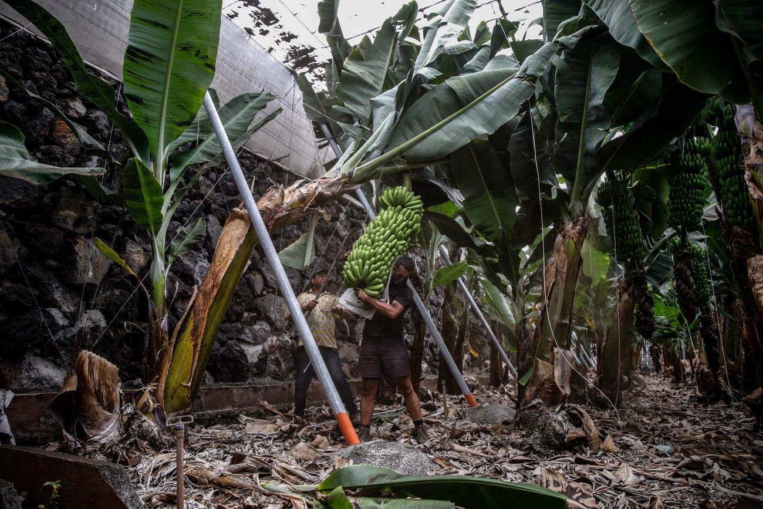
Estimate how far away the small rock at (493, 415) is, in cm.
355.5
